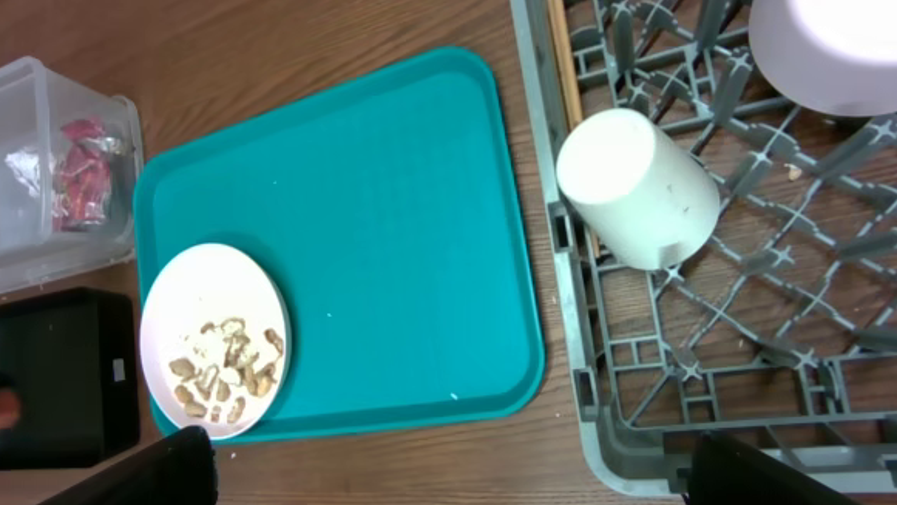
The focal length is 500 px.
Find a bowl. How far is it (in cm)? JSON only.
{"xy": [213, 289], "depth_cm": 49.2}
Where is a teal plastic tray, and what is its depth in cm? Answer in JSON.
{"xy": [354, 187], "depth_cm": 45.2}
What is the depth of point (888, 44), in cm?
24.1
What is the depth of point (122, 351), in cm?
53.0
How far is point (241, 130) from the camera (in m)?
0.490
